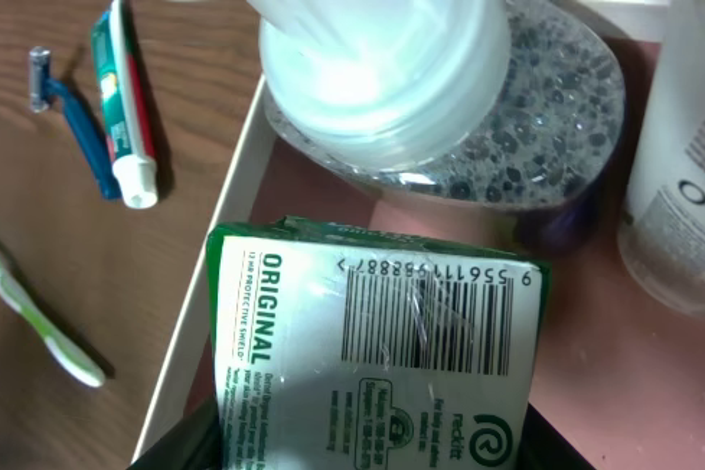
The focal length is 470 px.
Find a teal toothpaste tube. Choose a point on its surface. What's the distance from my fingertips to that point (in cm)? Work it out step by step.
Where the fingertips would meet: at (362, 429), depth ≈ 9.5 cm
Teal toothpaste tube: at (129, 139), depth ≈ 25.2 cm
Forward = object depth − fingertip depth = 25.2 − 9.5 = 15.7 cm
Right of the fingertips ≈ -12.7 cm
Down from the fingertips ≈ -9.9 cm
Total distance = √(forward² + right² + down²) = √(15.7² + (-12.7)² + (-9.9)²) = 22.5 cm
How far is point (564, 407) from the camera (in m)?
0.168
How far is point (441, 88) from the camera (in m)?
0.071
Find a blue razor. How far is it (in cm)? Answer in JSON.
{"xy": [45, 88], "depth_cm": 29.9}
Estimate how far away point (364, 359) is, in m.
0.074
